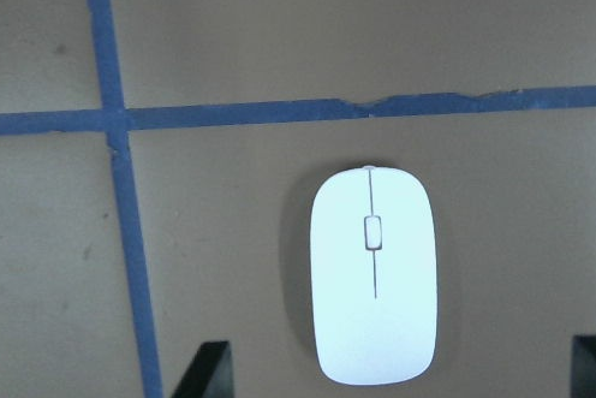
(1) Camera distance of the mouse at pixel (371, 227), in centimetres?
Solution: 24.7 centimetres
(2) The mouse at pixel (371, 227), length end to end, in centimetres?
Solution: 10.7 centimetres
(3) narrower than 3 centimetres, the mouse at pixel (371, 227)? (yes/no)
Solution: no
